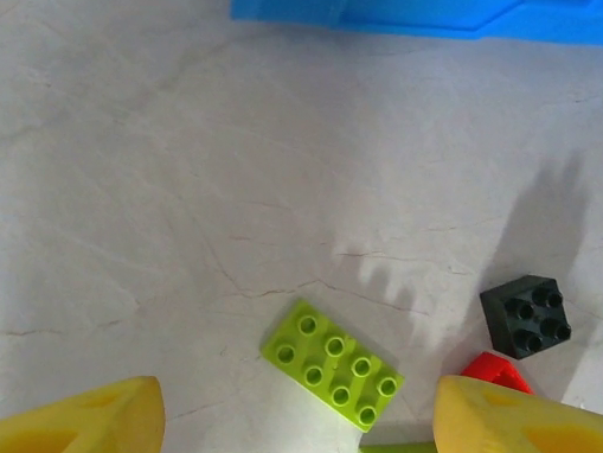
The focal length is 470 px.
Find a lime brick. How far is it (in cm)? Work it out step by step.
Position in the image: (332, 365)
Opposite edges: (277, 323), (386, 405)
Size in the image = √((386 - 277)² + (405 - 323)²) = 136 px
Actual size ≈ 6.5 cm
Distance = focal length · actual size / size in the image = 470 · 6.5 / 136 = 22.5 cm
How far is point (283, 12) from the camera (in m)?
0.183
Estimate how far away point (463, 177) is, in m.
0.236
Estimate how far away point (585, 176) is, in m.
0.250
